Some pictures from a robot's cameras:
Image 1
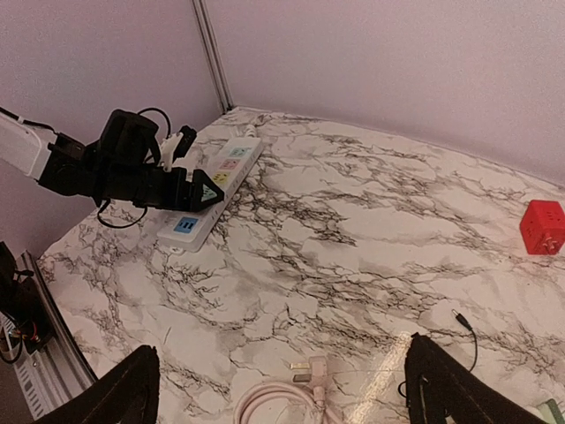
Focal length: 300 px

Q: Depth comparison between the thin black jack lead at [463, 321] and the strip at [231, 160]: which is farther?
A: the strip
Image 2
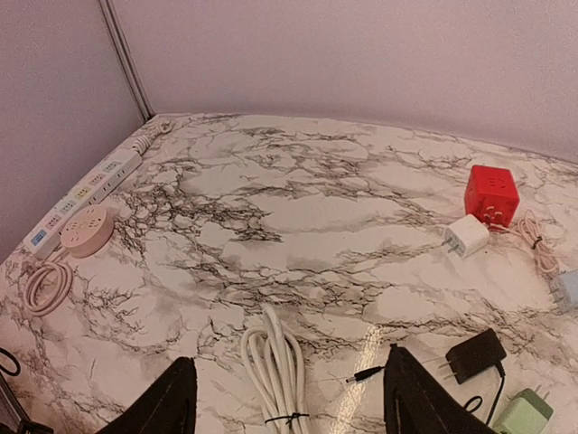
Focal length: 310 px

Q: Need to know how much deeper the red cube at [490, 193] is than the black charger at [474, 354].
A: 88 mm
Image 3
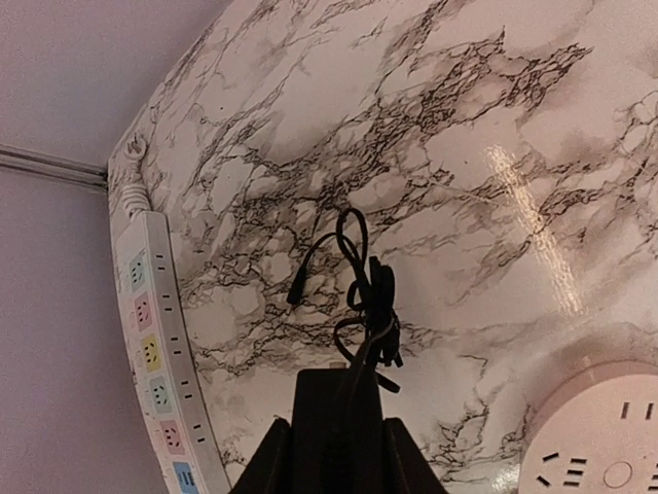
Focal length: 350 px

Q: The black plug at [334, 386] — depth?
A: 96 mm
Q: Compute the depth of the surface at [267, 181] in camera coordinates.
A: 265 mm
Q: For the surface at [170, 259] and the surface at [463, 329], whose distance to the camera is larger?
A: the surface at [170, 259]
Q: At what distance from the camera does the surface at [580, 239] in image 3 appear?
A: 147 mm
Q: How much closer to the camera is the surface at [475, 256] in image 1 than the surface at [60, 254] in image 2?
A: 90 mm
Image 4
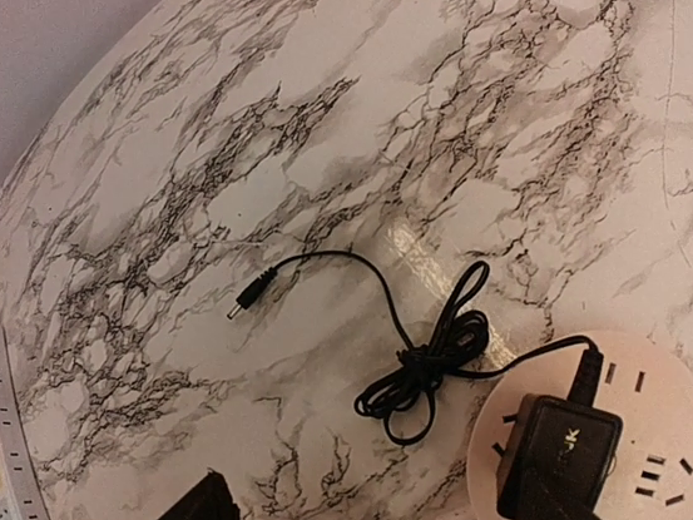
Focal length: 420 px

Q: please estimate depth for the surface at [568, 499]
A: 69 mm
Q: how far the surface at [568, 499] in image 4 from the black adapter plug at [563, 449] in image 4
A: 22 mm
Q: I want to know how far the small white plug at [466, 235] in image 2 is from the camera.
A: 321 mm
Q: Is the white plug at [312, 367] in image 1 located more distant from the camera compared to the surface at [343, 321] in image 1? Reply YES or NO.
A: NO
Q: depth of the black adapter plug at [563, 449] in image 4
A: 89 mm
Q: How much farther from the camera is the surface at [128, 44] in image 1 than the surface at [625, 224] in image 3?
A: 495 mm
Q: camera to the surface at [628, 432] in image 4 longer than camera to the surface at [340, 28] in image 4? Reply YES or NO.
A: NO
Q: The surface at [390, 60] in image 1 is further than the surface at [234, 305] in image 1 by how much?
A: 146 mm
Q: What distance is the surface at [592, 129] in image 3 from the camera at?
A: 144 mm
